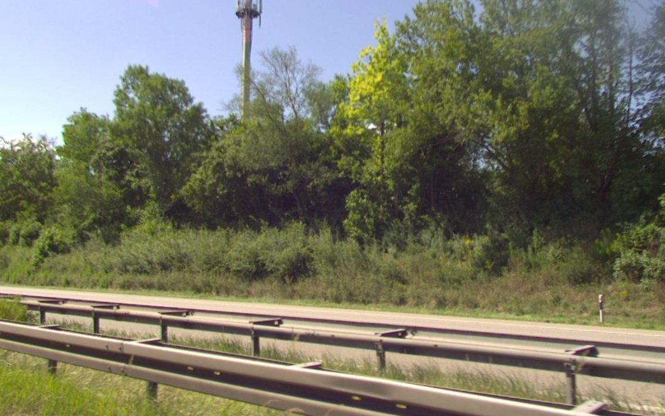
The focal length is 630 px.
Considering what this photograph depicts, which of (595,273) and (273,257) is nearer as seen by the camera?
(595,273)

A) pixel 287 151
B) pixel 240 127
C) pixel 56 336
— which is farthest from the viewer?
pixel 240 127

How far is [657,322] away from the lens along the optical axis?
2242 cm

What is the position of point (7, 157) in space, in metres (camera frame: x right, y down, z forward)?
(-40.41, -6.05, 78.66)

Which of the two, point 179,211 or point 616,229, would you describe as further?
point 179,211

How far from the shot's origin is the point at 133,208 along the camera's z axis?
181 feet

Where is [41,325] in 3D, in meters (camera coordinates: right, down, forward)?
(-5.70, 2.22, 12.21)

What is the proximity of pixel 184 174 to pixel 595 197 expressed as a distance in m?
32.0

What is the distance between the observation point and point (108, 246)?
54.1 meters

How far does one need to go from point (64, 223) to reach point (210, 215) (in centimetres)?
1841

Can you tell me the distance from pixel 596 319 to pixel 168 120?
37603mm

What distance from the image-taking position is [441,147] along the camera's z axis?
34.4m

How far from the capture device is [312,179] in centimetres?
3766

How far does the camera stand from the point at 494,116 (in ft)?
90.6

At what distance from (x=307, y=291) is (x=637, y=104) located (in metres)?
18.5

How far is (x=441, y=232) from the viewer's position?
33961 millimetres

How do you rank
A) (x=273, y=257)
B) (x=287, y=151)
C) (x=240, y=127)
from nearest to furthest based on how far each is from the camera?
(x=273, y=257), (x=287, y=151), (x=240, y=127)

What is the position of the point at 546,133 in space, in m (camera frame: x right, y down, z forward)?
(9.49, -3.20, 28.63)

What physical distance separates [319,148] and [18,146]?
5225 centimetres

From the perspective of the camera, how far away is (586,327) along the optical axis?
19.7m

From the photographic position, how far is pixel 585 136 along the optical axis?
29.4m

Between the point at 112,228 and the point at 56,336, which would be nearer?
the point at 56,336

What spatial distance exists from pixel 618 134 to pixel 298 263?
17.3 meters
